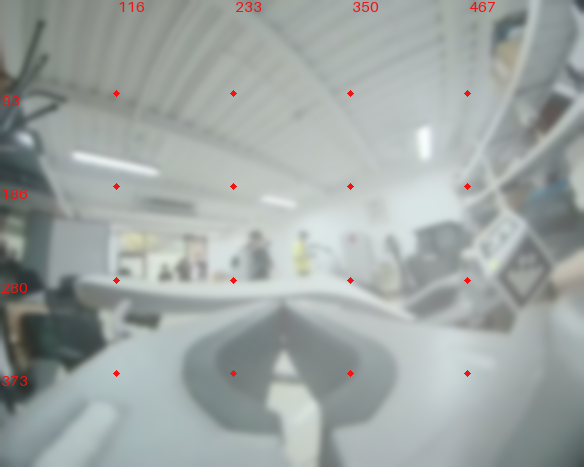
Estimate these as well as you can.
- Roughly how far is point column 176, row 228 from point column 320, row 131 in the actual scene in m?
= 4.06
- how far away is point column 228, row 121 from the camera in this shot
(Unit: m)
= 1.74
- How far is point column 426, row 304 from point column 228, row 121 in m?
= 2.28
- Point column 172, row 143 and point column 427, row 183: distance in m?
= 4.39
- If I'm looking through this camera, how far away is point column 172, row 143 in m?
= 1.83
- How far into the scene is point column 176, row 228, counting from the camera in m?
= 4.00
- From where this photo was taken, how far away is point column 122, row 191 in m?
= 2.48
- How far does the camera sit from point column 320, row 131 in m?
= 2.22
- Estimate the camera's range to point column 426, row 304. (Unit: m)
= 0.21
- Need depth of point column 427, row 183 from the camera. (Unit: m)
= 2.95
